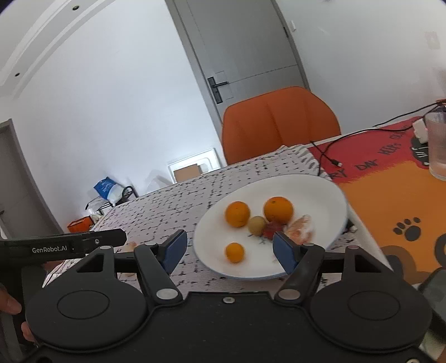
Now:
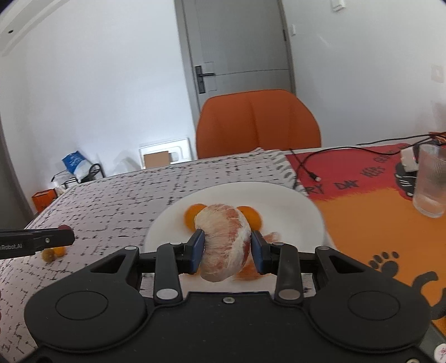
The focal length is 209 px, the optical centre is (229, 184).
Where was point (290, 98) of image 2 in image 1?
[303, 93]
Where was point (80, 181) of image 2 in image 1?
[115, 205]
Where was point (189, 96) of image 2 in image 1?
[207, 108]
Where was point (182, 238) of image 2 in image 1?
[225, 233]
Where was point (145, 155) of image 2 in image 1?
[175, 171]
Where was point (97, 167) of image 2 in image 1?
[129, 189]
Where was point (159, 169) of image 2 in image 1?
[193, 180]
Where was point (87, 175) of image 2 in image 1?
[120, 199]
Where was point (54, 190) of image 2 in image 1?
[90, 217]
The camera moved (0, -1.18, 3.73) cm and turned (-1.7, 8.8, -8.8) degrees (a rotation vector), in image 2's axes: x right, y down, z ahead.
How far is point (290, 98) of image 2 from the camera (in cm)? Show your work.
In image 1: (303, 93)
Lens distortion: too large to triangulate
Depth by eye ≈ 77.1 cm
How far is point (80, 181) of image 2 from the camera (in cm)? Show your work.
In image 1: (115, 205)
Lens distortion: too large to triangulate
Depth by eye ≈ 161.2 cm
